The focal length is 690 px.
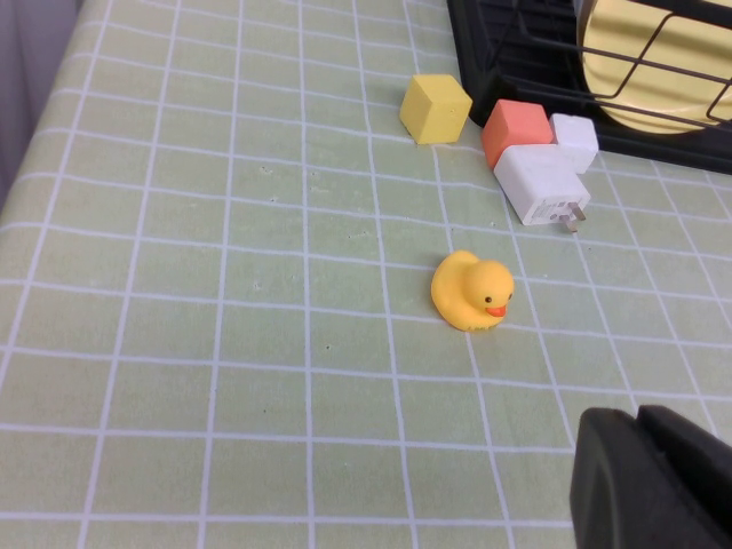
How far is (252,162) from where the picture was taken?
444 millimetres

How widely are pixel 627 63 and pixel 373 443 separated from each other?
0.363 metres

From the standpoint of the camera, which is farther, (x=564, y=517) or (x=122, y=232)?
(x=122, y=232)

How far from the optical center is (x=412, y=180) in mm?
474

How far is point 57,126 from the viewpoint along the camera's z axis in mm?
417

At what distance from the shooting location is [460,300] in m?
0.391

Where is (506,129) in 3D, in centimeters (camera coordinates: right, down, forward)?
(10.0, -11.1, 48.4)

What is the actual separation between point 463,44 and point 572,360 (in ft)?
0.982

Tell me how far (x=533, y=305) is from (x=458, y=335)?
6.2 centimetres

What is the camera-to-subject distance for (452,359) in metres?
0.388

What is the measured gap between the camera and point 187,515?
0.982ft

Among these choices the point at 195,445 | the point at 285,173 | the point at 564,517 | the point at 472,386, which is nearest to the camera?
the point at 195,445

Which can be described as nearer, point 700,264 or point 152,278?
point 152,278

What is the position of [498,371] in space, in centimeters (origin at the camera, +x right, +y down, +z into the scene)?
(7.7, 4.6, 39.2)

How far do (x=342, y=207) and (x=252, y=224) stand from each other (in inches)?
2.43

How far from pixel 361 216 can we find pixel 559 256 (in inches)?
5.42

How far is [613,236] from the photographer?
1.625 feet

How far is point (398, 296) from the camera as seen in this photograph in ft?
1.333

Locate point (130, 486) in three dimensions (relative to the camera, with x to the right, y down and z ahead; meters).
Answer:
(-0.099, 0.085, 0.300)

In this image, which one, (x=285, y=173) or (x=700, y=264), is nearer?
(x=285, y=173)

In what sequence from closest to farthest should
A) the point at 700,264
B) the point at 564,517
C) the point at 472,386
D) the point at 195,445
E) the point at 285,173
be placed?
the point at 195,445
the point at 564,517
the point at 472,386
the point at 285,173
the point at 700,264

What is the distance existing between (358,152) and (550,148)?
0.136m

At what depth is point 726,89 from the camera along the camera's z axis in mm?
552
